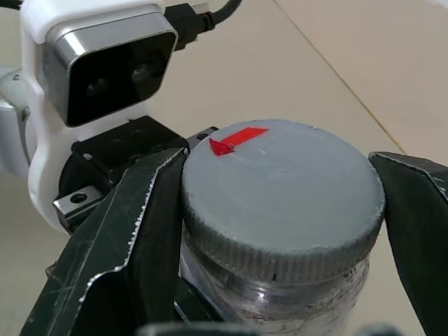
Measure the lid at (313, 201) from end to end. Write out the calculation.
Physical span ≈ 4.4 cm
Edge pixels: (184, 201), (384, 201)
Span in the image = 384 - 184 = 200 px
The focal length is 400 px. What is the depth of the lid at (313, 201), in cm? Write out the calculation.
Distance from the camera = focal length * physical span / span in the image = 400 * 4.4 / 200 = 8.8 cm
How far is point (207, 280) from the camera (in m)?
0.091
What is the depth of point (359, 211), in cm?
8.4
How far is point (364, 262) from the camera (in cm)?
8.7
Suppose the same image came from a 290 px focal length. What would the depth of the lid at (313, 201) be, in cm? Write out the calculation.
Distance from the camera = focal length * physical span / span in the image = 290 * 4.4 / 200 = 6.4 cm
